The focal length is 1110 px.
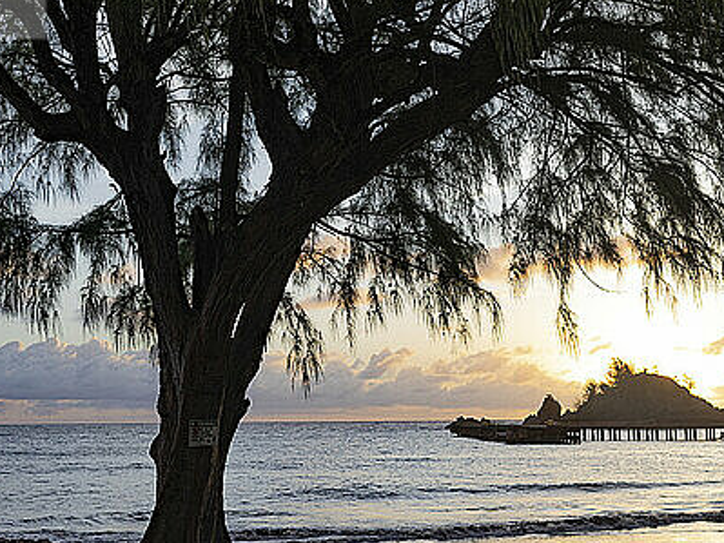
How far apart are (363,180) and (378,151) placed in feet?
0.64

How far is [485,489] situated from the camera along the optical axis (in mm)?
27108

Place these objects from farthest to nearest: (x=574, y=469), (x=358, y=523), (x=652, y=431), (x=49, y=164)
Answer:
(x=652, y=431) > (x=574, y=469) > (x=358, y=523) > (x=49, y=164)

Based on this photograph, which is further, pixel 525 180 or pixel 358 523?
pixel 358 523

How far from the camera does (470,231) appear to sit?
22.1 feet

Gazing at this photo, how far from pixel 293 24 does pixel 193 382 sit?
172cm

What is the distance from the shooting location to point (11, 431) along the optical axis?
74.8 m

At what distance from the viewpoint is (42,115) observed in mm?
5327

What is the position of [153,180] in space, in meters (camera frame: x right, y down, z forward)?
(-1.04, -0.45, 5.47)

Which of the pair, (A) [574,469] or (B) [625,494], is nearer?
(B) [625,494]

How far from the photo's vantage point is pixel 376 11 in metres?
4.77

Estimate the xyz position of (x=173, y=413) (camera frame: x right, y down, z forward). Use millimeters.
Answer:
(-917, 688, 5356)

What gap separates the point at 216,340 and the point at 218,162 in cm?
256

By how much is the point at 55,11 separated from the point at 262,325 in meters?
1.79

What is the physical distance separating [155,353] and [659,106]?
12.0 feet

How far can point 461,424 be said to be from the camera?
77367mm

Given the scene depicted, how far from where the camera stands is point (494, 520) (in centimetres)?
1885

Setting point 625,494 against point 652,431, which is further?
point 652,431

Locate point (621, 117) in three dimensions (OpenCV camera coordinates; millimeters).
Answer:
(1246, -742, 5385)

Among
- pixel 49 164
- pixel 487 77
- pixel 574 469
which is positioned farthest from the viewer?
pixel 574 469

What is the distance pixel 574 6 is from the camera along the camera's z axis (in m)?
4.49

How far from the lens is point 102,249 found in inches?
282

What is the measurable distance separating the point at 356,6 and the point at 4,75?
1700 millimetres
